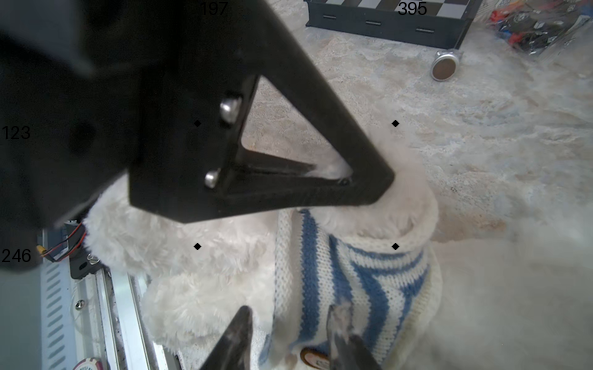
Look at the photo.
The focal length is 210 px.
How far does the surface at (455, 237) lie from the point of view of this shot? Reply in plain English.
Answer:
Depth: 200 mm.
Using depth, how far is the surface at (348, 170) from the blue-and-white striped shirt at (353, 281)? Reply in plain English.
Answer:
46 mm or so.
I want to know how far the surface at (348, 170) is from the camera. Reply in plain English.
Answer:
The surface at (348, 170) sits about 78 mm away.
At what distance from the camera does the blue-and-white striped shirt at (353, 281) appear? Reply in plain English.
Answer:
Depth: 92 mm.
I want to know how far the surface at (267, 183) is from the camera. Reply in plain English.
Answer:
Its depth is about 76 mm.
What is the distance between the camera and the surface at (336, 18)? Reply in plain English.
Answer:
Roughly 346 mm from the viewpoint.
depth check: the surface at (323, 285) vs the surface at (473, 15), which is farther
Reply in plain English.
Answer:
The farther one is the surface at (473, 15).
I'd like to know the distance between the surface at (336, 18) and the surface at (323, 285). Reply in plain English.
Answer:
Around 412 mm.
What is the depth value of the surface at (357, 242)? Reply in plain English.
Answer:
Maybe 83 mm.
